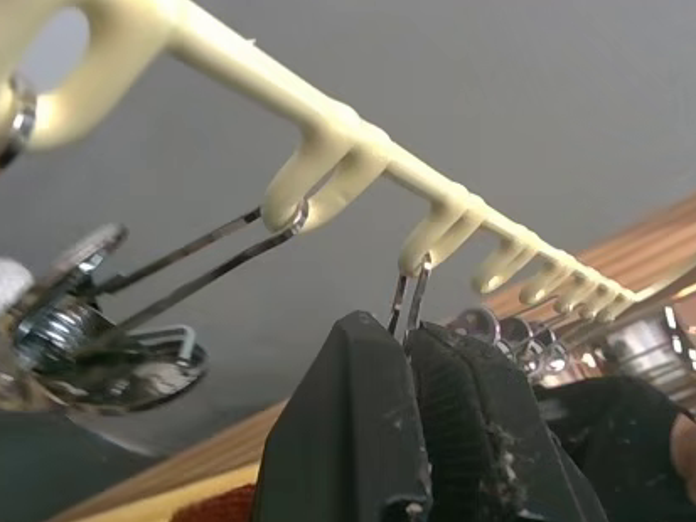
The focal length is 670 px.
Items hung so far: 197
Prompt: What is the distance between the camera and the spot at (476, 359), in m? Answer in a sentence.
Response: In camera coordinates, the spot at (476, 359) has a depth of 0.078m.

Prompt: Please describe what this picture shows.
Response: A close-up, tilted view shows a dark gripper near a pale rack with hooks, from which shiny metal utensils hang against a grey surface.

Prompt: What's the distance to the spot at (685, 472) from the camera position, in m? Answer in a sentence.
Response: The z-distance from the camera to the spot at (685, 472) is 0.991m.

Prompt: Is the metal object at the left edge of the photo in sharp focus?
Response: No, the metal object at the left edge looks somewhat blurry.

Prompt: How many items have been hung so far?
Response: So far, 197 items have been hung.

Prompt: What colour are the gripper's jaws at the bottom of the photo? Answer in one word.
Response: Black

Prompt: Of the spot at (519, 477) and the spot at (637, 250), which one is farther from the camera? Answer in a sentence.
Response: Of the spot at (637, 250) and the spot at (519, 477), the camera is farther from the spot at (637, 250).

